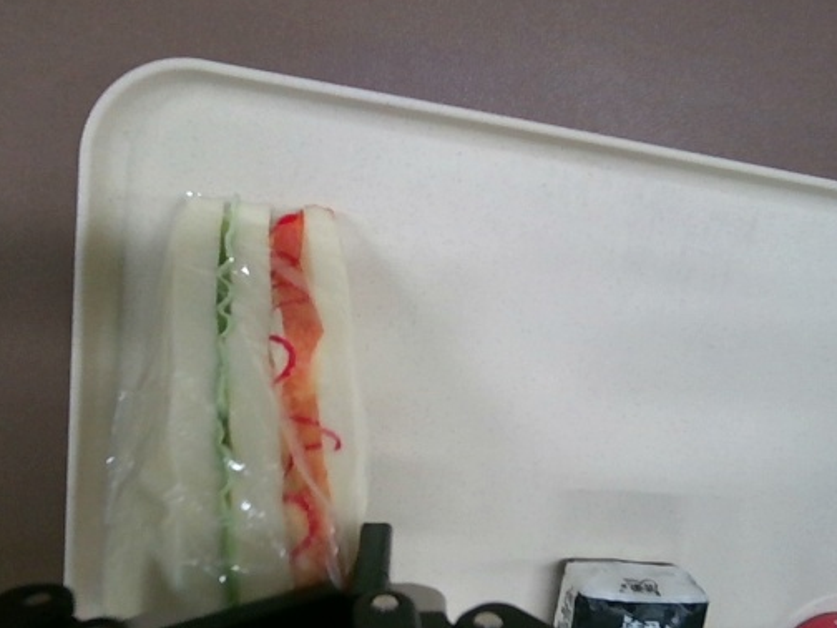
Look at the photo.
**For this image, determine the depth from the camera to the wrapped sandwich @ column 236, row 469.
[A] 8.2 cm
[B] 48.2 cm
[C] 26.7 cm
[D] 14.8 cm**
[D] 14.8 cm

